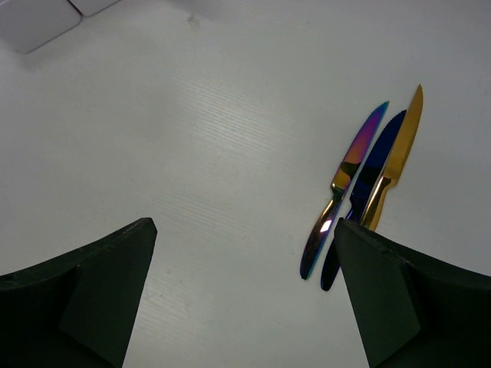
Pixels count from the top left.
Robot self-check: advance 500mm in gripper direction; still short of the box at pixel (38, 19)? no
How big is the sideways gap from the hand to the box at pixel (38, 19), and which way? left 244mm
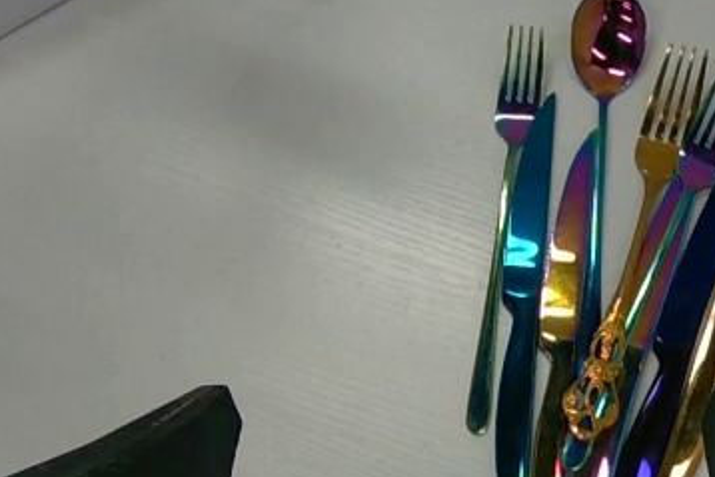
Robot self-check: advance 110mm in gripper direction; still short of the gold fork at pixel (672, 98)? yes
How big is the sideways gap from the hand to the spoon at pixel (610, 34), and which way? right 72mm
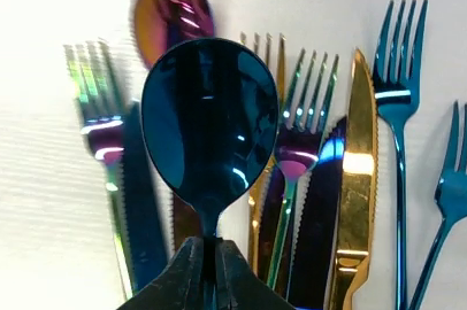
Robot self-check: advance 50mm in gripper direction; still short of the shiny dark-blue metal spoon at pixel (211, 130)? no
